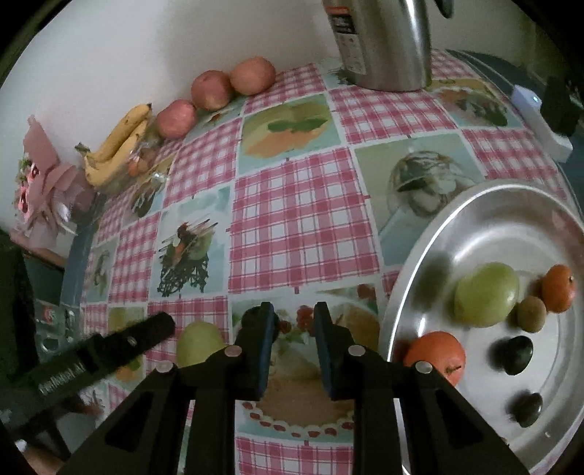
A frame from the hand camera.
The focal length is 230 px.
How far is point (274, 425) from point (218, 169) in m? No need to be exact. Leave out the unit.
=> 0.27
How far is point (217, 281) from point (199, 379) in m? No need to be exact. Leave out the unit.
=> 0.14
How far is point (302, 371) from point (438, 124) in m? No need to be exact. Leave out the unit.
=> 0.26
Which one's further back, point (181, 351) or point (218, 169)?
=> point (218, 169)
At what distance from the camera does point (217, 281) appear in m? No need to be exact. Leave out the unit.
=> 0.19
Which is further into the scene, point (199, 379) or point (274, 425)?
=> point (274, 425)
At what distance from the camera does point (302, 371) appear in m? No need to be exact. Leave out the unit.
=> 0.14
